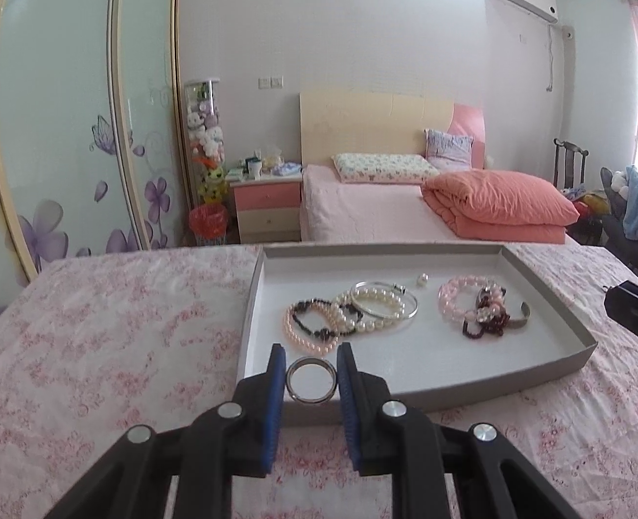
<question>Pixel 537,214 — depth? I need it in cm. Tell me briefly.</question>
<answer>105.6 cm, roughly.</answer>
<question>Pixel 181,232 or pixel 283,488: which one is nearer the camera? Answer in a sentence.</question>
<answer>Pixel 283,488 sits closer.</answer>
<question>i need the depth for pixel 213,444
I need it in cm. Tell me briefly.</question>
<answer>5.7 cm from the camera.</answer>
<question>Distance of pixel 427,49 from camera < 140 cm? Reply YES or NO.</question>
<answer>NO</answer>
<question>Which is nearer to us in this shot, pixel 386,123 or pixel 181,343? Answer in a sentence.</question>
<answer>Pretty sure it's pixel 181,343.</answer>
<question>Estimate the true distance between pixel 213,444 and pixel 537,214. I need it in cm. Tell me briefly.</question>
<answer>approx 142.4 cm</answer>
